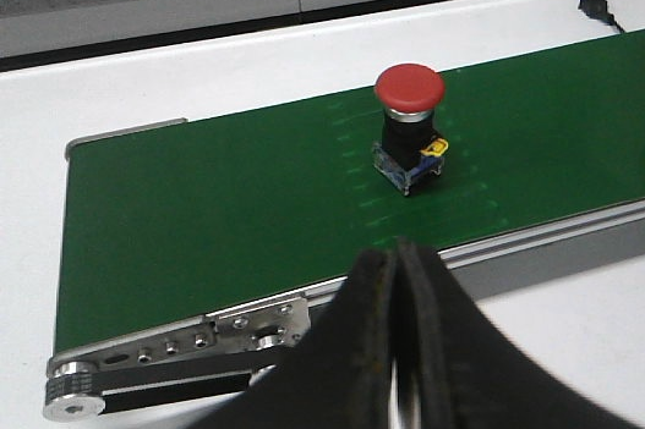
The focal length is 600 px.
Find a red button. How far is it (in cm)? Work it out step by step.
Position in the image: (409, 88)
Edge pixels: (375, 88), (444, 88)
Size in the image = 444 - 375 = 69 px
Real size ≈ 3.7 cm
Depth = focal length * real size / size in the image = 600 * 3.7 / 69 = 32.2 cm
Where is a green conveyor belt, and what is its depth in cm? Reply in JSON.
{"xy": [202, 216], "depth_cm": 35.9}
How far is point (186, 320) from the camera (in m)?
0.312
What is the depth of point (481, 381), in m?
0.070
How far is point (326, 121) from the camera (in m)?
0.412
